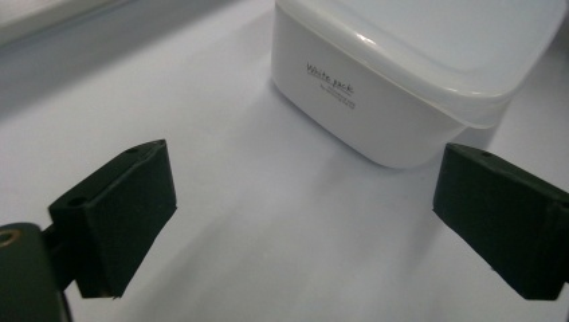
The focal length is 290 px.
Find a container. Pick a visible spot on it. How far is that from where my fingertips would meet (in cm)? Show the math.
Where the fingertips would meet: pixel (311, 177), depth ~ 11.2 cm
Container: pixel (404, 70), depth ~ 10.3 cm
Forward = object depth - fingertip depth = 10.3 - 11.2 = -0.9 cm
Right of the fingertips ~ 3.3 cm
Down from the fingertips ~ -3.9 cm
Total distance = sqrt(forward**2 + right**2 + down**2) = sqrt((-0.9)**2 + 3.3**2 + (-3.9)**2) = 5.2 cm
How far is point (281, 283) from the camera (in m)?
0.118
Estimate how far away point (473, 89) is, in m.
0.099
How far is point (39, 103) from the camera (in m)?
0.150
